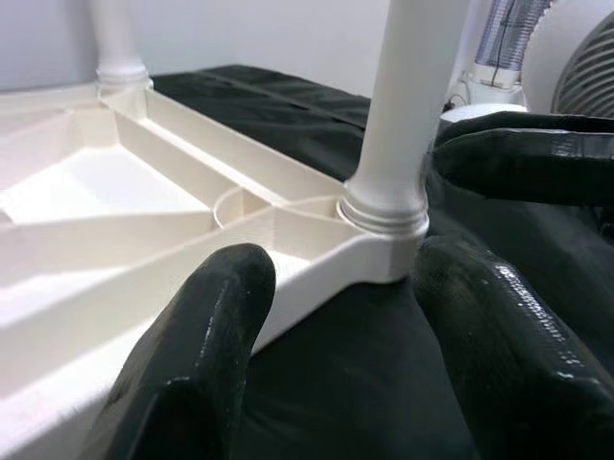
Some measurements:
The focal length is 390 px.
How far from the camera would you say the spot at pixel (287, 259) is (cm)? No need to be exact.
Around 21 cm.

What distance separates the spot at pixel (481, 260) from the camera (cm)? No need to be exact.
It's about 8 cm away.

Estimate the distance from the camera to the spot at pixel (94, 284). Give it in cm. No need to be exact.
15 cm.

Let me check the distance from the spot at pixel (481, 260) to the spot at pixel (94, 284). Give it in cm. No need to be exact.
I'd say 14 cm.

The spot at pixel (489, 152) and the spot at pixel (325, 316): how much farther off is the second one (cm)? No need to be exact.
3 cm farther.

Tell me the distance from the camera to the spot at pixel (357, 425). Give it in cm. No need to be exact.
Looks like 14 cm.

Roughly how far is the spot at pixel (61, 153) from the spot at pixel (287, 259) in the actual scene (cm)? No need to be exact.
My estimate is 22 cm.

